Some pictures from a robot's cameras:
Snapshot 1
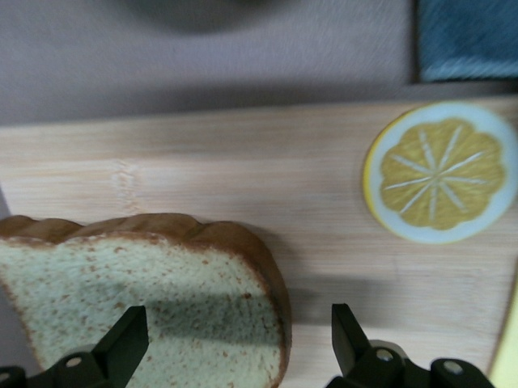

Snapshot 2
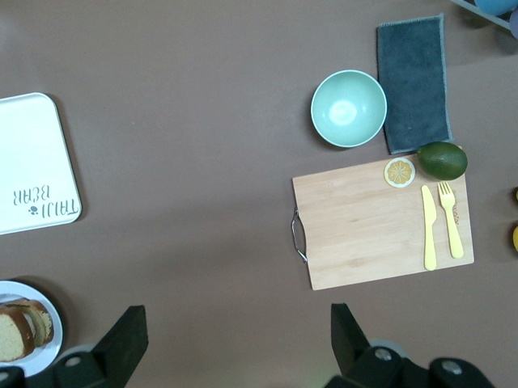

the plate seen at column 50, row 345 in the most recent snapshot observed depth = 0.658 m
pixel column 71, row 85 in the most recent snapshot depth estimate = 0.611 m
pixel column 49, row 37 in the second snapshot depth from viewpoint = 0.600 m
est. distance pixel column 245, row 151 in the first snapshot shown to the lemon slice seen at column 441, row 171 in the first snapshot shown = 0.079 m
